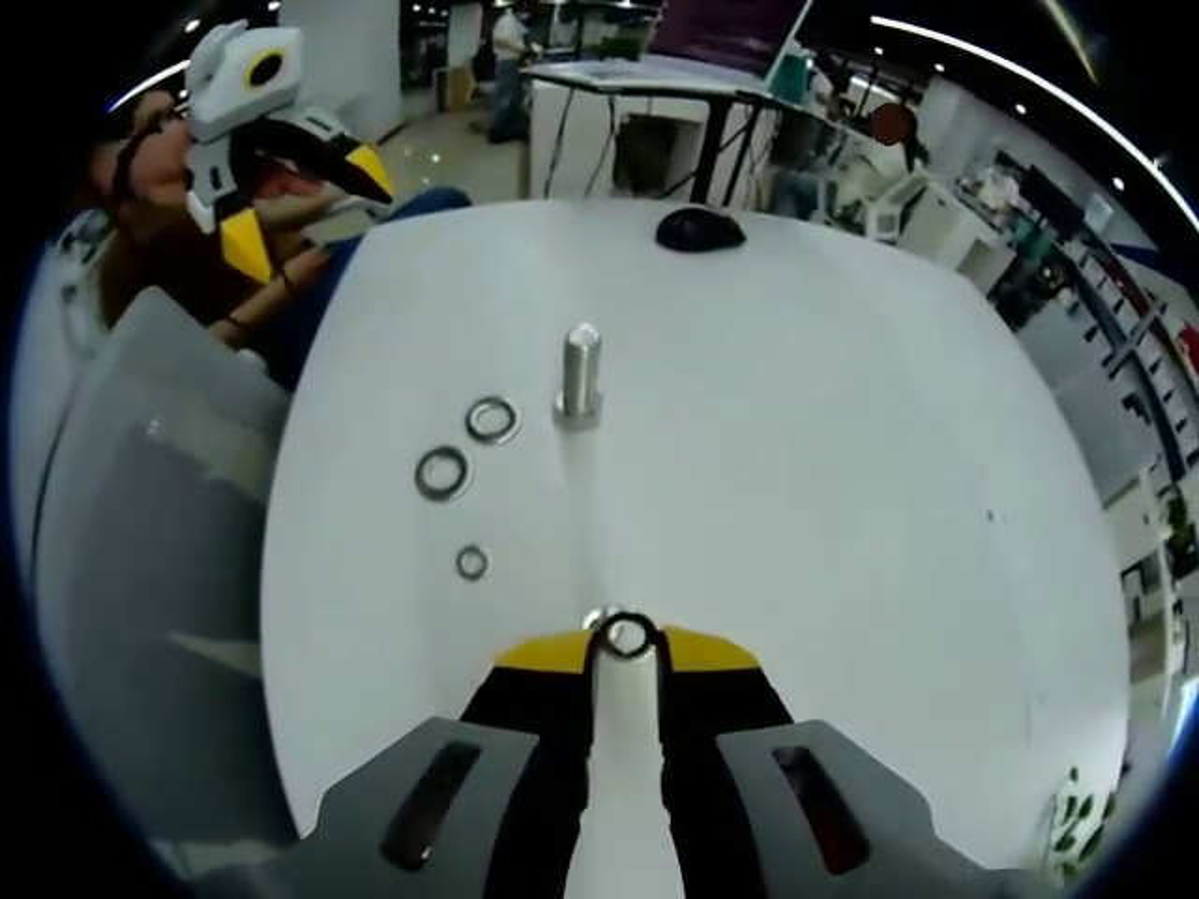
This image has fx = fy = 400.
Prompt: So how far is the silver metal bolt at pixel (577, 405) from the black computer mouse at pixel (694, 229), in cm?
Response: 26

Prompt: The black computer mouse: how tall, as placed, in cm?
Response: 3

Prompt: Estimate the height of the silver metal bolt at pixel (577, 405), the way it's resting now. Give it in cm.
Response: 7

